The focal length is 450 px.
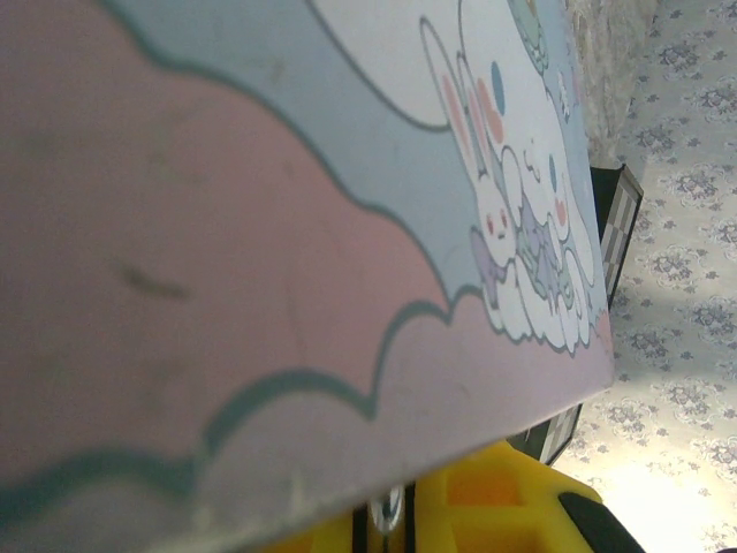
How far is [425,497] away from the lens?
0.204 feet

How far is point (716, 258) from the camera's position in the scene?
23.80 inches

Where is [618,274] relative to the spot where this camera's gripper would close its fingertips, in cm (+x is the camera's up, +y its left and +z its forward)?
(3.8, -32.8, 51.1)

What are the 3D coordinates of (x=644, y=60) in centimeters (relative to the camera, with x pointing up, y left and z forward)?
(31.9, -39.7, 65.7)

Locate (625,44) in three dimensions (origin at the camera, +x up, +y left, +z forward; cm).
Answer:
(26.0, -28.2, 50.0)

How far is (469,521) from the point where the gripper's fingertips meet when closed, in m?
0.04

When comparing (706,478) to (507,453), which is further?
(706,478)

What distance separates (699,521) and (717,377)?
195 millimetres

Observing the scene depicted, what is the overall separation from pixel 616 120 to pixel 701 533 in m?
0.56

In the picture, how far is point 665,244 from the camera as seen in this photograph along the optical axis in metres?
0.64

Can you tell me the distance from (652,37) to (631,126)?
0.420 feet

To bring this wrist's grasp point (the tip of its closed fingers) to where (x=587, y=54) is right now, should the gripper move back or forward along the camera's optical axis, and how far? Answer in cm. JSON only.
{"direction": "forward", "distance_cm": 31.2}

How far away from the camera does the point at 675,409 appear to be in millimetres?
623

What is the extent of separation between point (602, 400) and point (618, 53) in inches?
18.71

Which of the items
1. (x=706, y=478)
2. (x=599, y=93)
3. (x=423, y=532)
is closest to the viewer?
(x=423, y=532)

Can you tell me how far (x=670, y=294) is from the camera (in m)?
0.63

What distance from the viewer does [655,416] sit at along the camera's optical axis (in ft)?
2.09

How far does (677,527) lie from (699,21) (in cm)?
69.9

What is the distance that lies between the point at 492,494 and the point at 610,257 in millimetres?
530

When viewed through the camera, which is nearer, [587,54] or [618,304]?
[587,54]

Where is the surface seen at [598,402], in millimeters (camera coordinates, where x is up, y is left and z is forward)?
(-190, -339, 679)

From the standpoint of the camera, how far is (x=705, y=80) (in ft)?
2.02

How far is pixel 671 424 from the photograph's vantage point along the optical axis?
2.050 feet

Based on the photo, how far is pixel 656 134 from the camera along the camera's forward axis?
64.8 cm

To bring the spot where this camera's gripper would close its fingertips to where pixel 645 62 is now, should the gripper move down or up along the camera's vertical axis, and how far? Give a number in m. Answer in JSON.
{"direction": "up", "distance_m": 0.350}

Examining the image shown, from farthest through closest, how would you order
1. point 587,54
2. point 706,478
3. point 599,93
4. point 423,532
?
point 706,478, point 599,93, point 587,54, point 423,532

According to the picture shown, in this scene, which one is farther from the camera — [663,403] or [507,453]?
[663,403]
